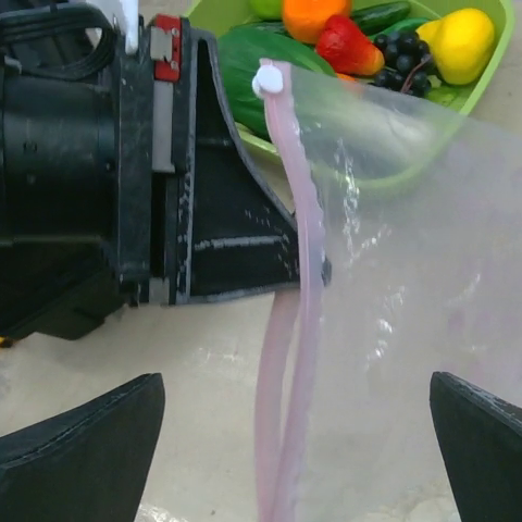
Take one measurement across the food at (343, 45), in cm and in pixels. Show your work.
Physical span ≈ 7.1 cm
Opposite edges: (324, 27), (373, 73)
Apparent span = sqrt((373 - 324)^2 + (73 - 27)^2) = 67 px
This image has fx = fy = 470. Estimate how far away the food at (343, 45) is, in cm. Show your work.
Depth = focal length * physical span / apparent span = 470 * 7.1 / 67 = 49.8 cm
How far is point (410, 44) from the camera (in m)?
0.49
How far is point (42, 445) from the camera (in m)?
0.08
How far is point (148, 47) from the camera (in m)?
0.15
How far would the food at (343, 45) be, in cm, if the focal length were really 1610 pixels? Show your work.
Depth = focal length * physical span / apparent span = 1610 * 7.1 / 67 = 170.6 cm
